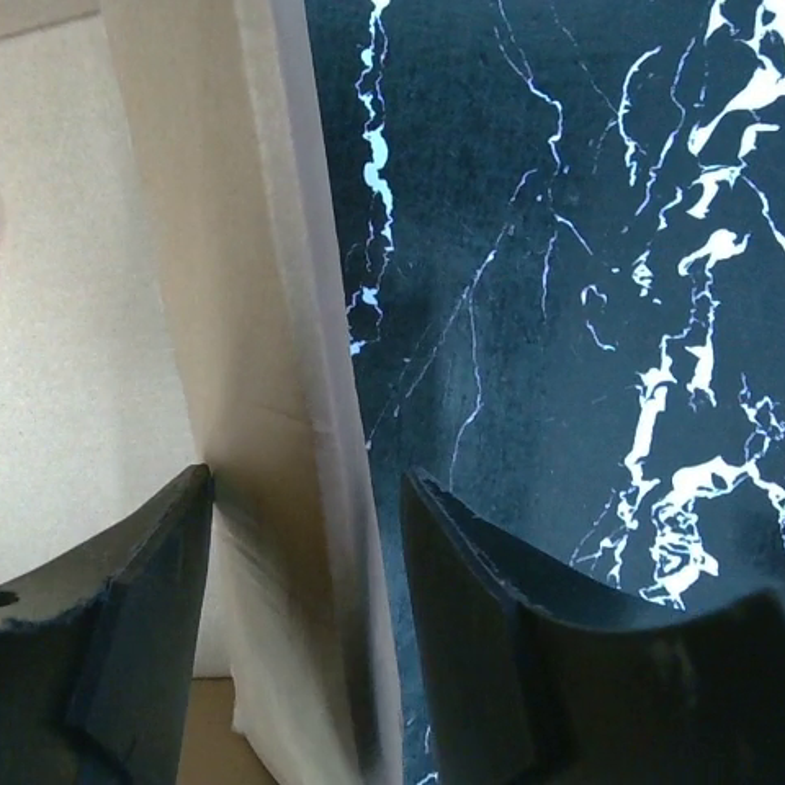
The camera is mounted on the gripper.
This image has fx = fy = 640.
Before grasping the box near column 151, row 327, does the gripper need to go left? yep
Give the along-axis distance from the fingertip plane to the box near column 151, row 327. ~6.4cm
